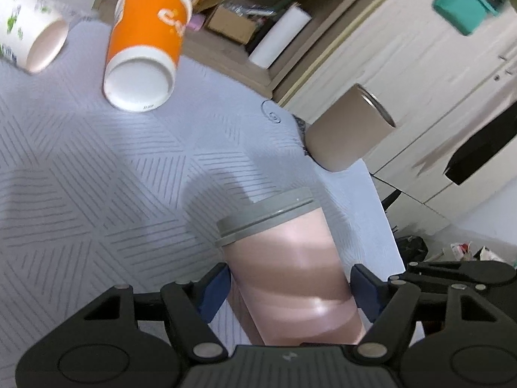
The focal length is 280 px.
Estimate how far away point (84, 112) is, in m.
0.167
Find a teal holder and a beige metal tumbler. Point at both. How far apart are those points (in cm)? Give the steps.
Teal holder: at (475, 1), depth ≈ 37.2 cm
Beige metal tumbler: at (356, 123), depth ≈ 31.1 cm
Difference in the image plane ≈ 46.4 cm
Depth difference = 37.2 − 31.1 = 6.1 cm
Distance = √(difference in the image plane² + depth difference²) = √(46.4² + 6.1²) = 46.8 cm
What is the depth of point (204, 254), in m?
0.181
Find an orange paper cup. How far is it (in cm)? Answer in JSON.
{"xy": [154, 12], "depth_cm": 18.0}
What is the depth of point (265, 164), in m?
0.283
